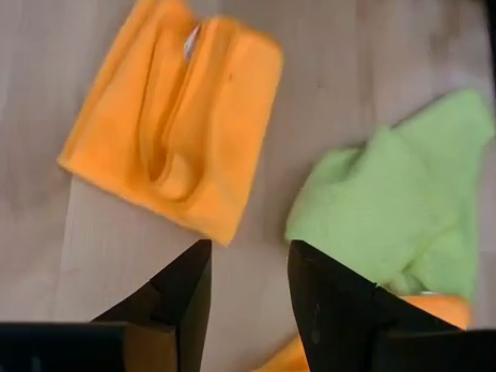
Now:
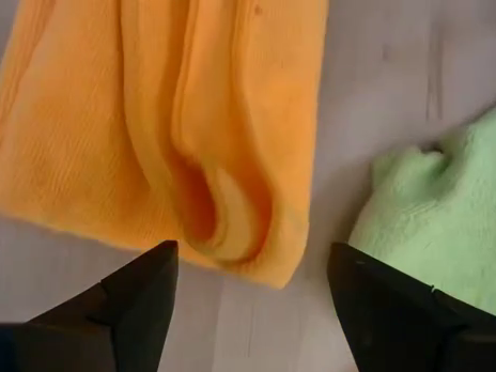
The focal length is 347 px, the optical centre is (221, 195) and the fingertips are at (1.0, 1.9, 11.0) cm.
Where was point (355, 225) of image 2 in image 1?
[294, 202]
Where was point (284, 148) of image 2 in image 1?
[236, 154]
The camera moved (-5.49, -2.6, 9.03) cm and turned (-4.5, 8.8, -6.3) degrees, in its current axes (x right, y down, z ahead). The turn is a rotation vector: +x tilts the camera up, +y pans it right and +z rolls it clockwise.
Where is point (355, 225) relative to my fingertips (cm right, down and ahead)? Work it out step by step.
In image 1: (294, 202)
Lens distortion: small
Without the rotation = (294, 202) rotated by (4.5, -8.8, 6.3) degrees = (240, 180)
Disparity in x = 240 - 355 = -115 px
Pixels from centre = 240 - 221 = 19 px
Depth = (focal length * move right - pixels from centre * move ahead) / disparity = (347 * (-5.49) - 19 * 9.03) / (-115) = (-1905.03 - 171.57) / (-115) = -2076.6 / (-115) = 18.1 cm
Right of the camera = (x - centre x) * depth / focal length = (355 - 221) * 18.1 / 347 = 7.0 cm
Down from the camera = (y - centre y) * depth / focal length = (225 - 195) * 18.1 / 347 = 1.6 cm
Offset = (right, down, depth) - fingertips = (7.0, 1.6, 18.1) - (1.0, 1.9, 11.0) = (6.0, -0.3, 7.1) cm
Between the fingers? no
